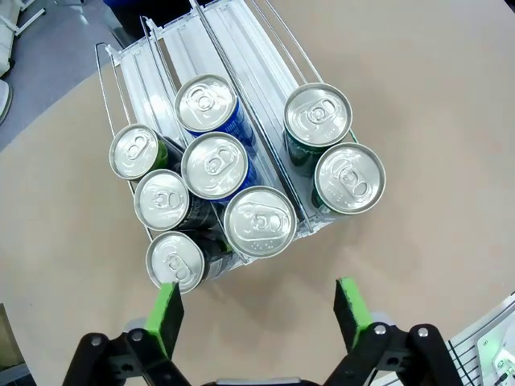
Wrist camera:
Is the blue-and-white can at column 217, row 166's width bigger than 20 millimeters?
Yes
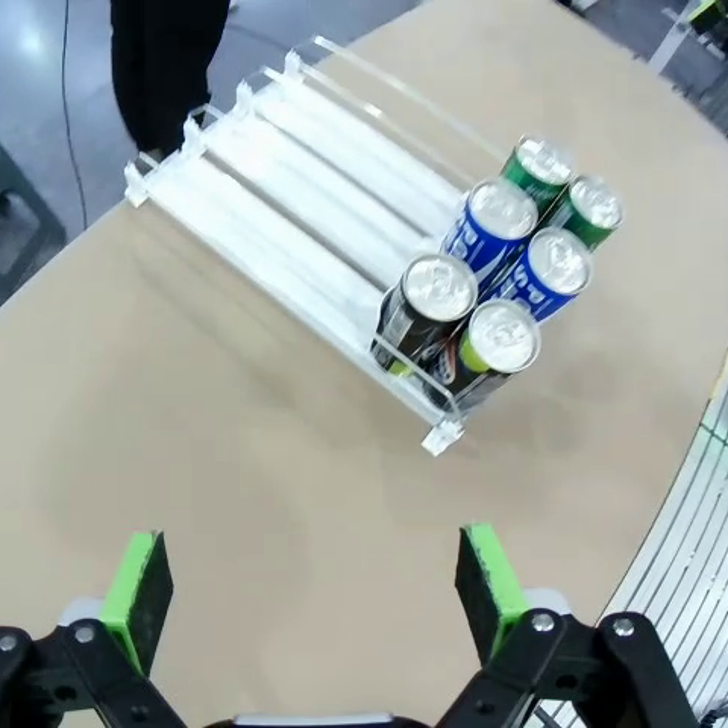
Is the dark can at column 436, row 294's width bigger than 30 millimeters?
Yes
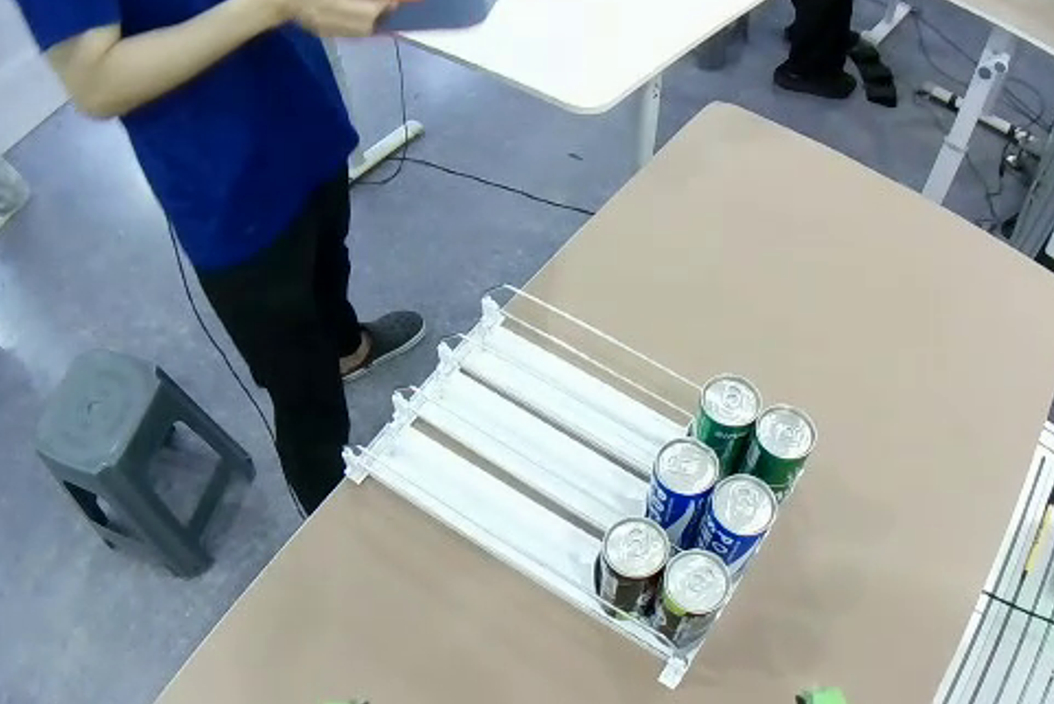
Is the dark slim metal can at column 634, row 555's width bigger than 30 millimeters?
Yes
